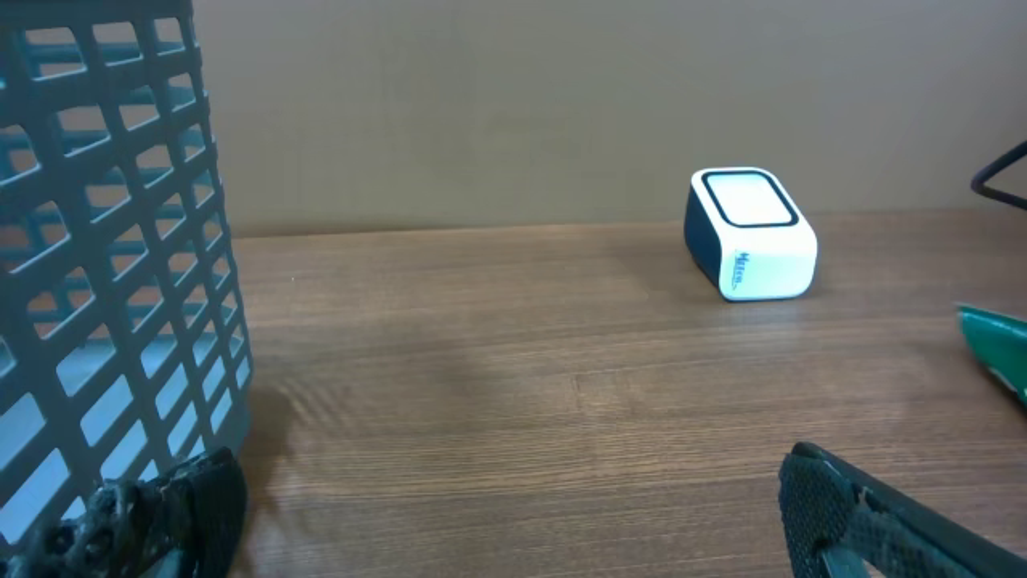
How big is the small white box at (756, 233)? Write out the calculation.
True span ≈ 12.0 cm
Edges: (684, 233), (814, 233)
Span in the image = 814 - 684 = 130 px
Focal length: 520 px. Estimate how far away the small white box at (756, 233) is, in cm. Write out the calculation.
Distance from the camera = focal length × true span / span in the image = 520 × 12.0 / 130 = 48.0 cm
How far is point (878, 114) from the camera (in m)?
0.60
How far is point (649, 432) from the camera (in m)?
0.34
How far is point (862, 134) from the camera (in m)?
0.61
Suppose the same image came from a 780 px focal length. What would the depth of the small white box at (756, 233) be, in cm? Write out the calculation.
Distance from the camera = focal length × true span / span in the image = 780 × 12.0 / 130 = 72.0 cm
